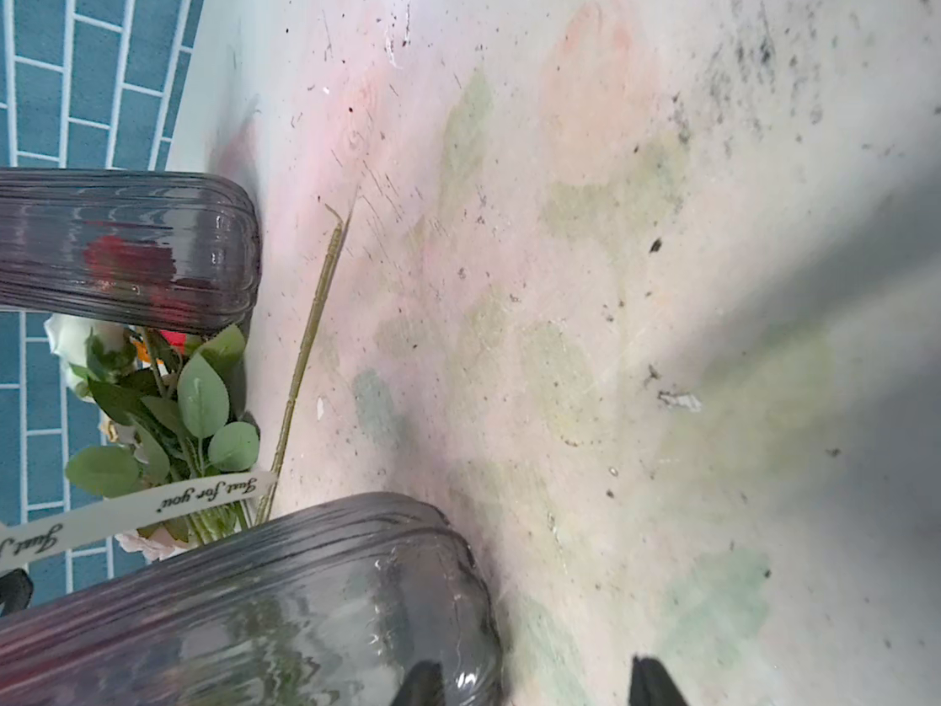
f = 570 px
**Suppose the picture were reflected as in a mirror. Where would the gripper sit relative to the leaf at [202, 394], right or left?
A: right B: left**
B: left

**With scissors working up from the picture's bottom, which of the leaf or the vase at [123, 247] do they reach first?
A: the leaf B: the vase**
A: the leaf

**If the robot shifts sideways to the camera's left, does it go toward or away from the vase?
A: toward B: away from**
A: toward

**If the robot turned its wrist camera as little as possible so that the leaf ended up dead centre, would it turn right or left?
A: left B: right**
A: left

**If a hand at the photo's centre retreats from the vase, does it go right or left?
A: right B: left**
A: right

